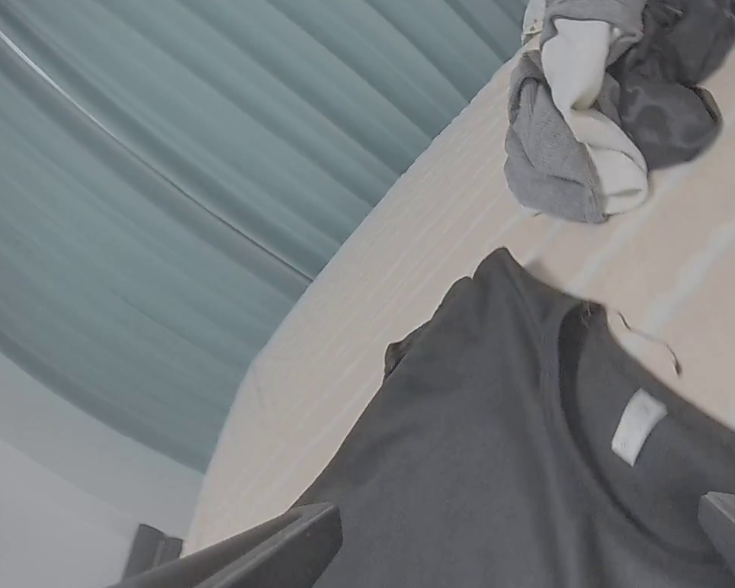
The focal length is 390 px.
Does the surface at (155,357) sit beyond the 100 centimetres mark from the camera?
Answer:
Yes
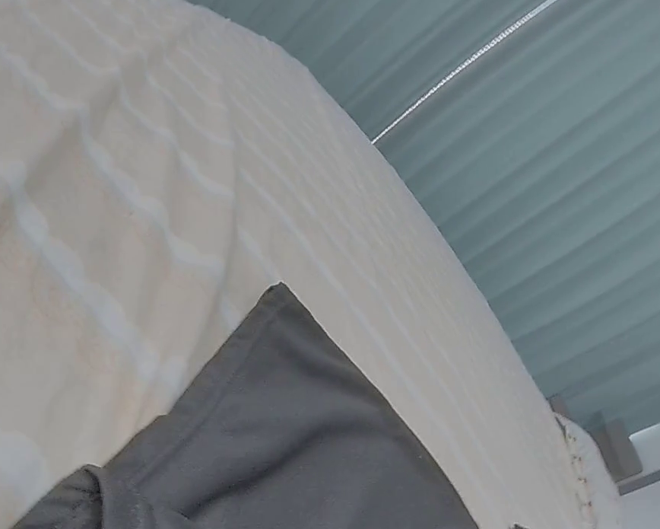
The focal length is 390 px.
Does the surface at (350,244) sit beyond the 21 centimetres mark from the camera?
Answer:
Yes
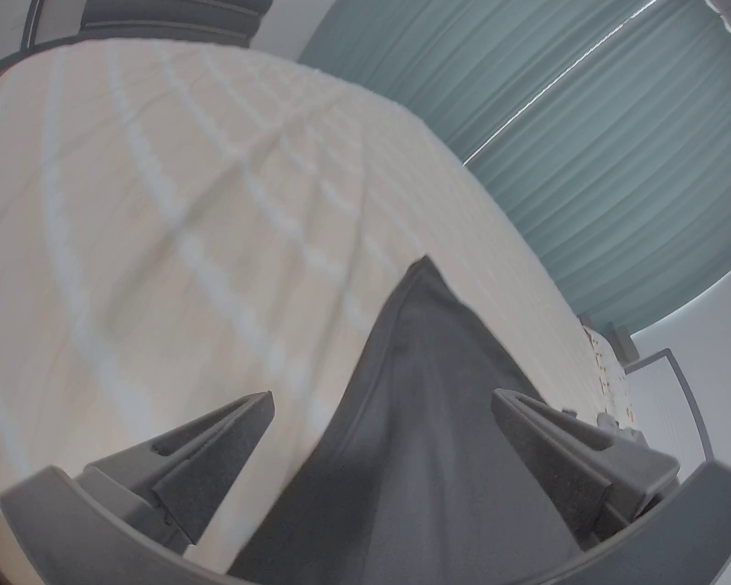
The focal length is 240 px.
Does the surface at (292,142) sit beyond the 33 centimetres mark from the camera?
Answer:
No
